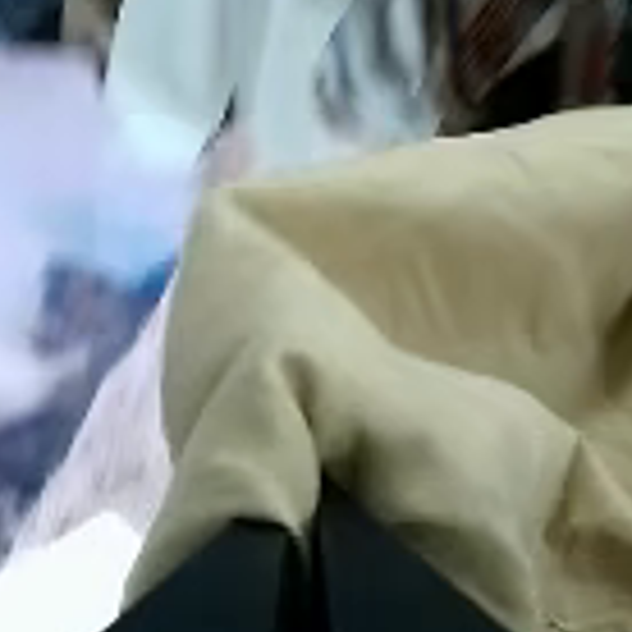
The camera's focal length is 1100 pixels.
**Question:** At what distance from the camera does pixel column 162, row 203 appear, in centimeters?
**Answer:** About 104.9 centimeters

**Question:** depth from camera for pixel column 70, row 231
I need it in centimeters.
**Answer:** About 98.8 centimeters

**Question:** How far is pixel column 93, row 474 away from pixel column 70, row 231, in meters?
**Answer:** About 0.273 meters

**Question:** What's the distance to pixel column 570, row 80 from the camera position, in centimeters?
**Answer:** About 101.4 centimeters

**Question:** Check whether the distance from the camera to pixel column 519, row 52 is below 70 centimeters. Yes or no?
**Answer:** No

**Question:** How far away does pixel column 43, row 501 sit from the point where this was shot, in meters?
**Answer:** About 0.775 meters

